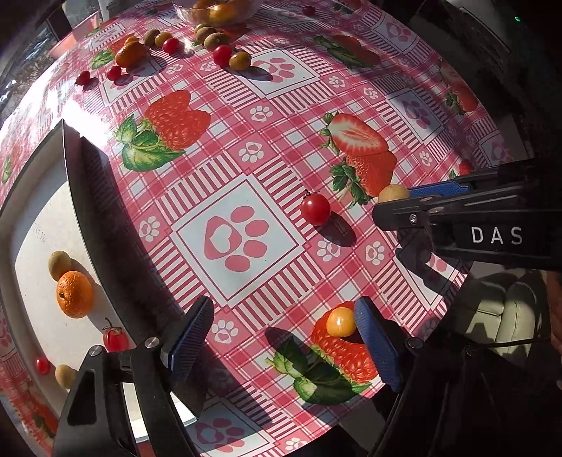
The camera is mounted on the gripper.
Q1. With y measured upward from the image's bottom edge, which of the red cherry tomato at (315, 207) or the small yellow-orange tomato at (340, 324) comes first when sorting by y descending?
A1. the red cherry tomato

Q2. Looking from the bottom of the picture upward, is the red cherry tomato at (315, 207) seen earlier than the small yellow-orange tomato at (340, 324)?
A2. no

